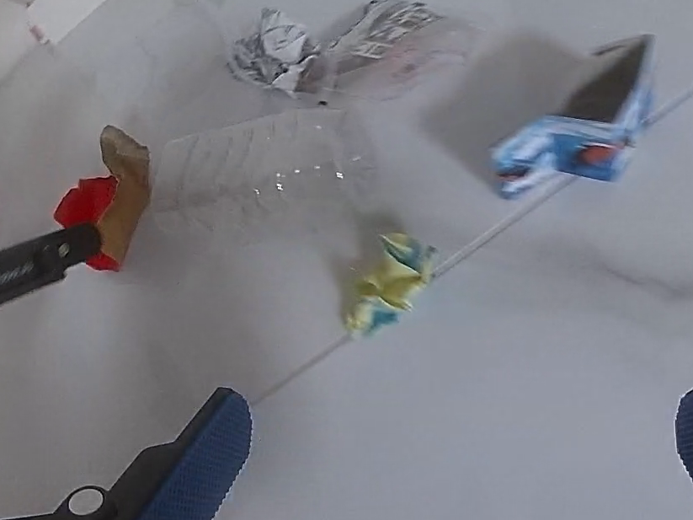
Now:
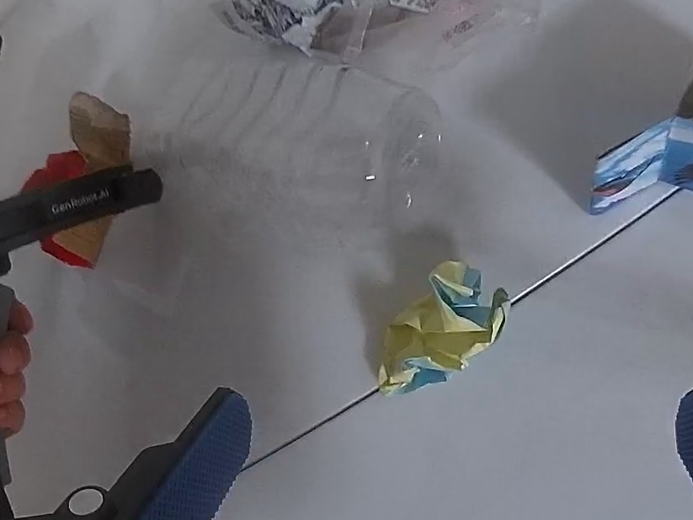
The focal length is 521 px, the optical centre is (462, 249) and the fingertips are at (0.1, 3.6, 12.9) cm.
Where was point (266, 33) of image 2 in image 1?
[260, 80]
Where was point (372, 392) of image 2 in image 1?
[342, 339]
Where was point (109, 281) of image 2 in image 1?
[131, 280]
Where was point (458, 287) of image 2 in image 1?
[401, 247]
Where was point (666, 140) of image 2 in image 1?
[548, 134]
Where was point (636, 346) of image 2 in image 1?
[542, 291]
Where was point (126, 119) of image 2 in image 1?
[146, 150]
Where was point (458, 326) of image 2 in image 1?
[399, 271]
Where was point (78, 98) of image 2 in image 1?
[107, 131]
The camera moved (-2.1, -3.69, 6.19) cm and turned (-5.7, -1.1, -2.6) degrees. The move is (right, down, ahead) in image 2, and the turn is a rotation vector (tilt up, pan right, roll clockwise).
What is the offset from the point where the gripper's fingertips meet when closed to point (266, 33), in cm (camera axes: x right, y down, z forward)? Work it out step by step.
Match in image 1: (260, 80)
Lens distortion: too large to triangulate
Estimated depth ~ 25.5 cm
Right of the camera ~ -10.8 cm
Down from the camera ~ -11.9 cm
Offset = (right, down, depth) - fingertips = (-10.8, -11.9, 25.5) - (0.1, 3.6, 12.9) = (-10.9, -15.5, 12.6) cm
Would closing now pinch that exact spot? no
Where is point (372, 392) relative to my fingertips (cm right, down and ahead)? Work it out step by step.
Match in image 1: (342, 339)
Lens distortion: small
Without the rotation = (342, 339) rotated by (5.7, 1.1, 2.6) degrees = (351, 281)
Shift in y = 281 - 392 = -111 px
Pixels from centre = 281 - 249 = 32 px
Depth = (focal length * move down - pixels from centre * move ahead) / shift = (521 * (-3.69) - 32 * 6.19) / (-111) = (-1922.49 - 198.08) / (-111) = -2120.57 / (-111) = 19.1 cm
Right of the camera ~ -3.4 cm
Down from the camera ~ 5.4 cm
Offset = (right, down, depth) - fingertips = (-3.4, 5.4, 19.1) - (0.1, 3.6, 12.9) = (-3.5, 1.8, 6.2) cm
Would closing now pinch that exact spot? no
